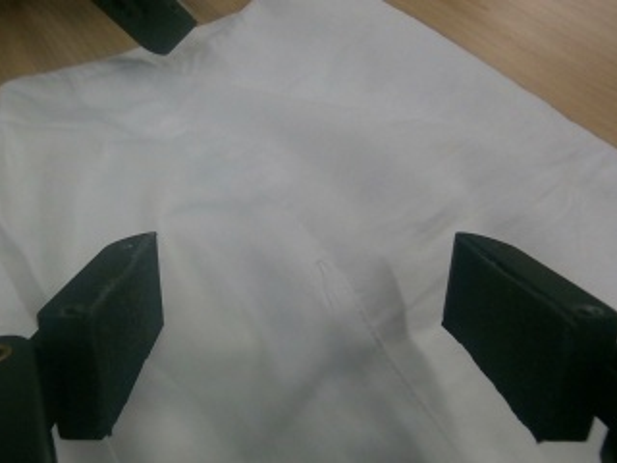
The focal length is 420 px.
Q1. depth from camera for point (x=402, y=197)
A1. 16.1 centimeters

Q2. Looking at this photo, what's the depth of point (x=226, y=209)?
A2. 15.3 centimeters

Q3. For this image, determine the depth of point (x=533, y=209).
A3. 17.0 centimeters

Q4. Tell me the distance between point (x=533, y=209) and point (x=43, y=184).
A4. 18.8 centimeters

